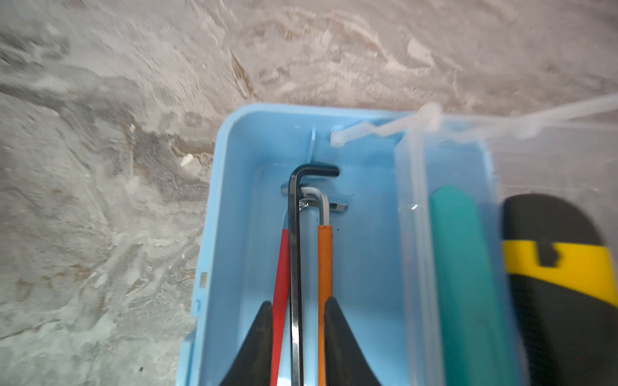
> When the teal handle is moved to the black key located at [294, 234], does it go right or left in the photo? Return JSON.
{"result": "left"}
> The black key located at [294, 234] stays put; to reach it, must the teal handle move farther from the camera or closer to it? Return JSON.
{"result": "farther"}
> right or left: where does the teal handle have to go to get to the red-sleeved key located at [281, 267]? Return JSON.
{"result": "left"}
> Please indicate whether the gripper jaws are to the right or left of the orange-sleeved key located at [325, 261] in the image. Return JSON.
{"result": "left"}
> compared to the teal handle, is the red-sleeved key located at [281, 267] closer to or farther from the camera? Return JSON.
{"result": "farther"}
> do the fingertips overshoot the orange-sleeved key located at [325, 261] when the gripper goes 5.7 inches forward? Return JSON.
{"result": true}
